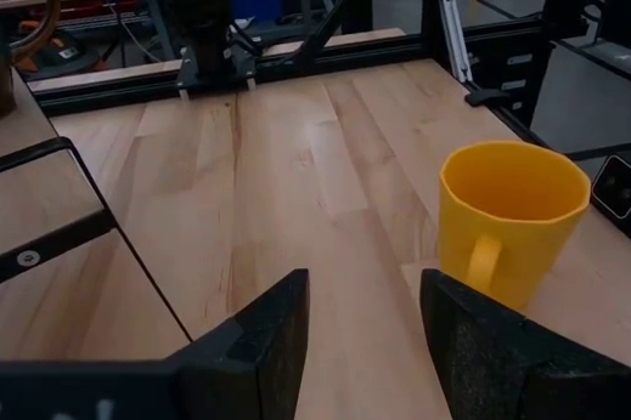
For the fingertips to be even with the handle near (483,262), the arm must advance 100 millimeters.
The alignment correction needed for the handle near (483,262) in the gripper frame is 71 millimeters to the right and 40 millimeters down.
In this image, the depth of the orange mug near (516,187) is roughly 287 millimeters.
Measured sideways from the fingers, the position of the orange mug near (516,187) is 121 millimeters to the right.
